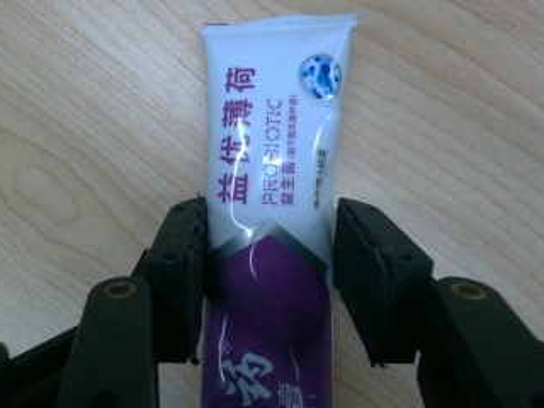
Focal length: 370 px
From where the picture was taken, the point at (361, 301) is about 8.0 centimeters away.
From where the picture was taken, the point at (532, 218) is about 12.0 centimeters away.
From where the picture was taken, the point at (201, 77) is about 11.6 centimeters away.
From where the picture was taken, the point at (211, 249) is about 8.3 centimeters away.
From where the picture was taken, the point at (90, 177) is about 11.1 centimeters away.
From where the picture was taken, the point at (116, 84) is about 11.4 centimeters away.
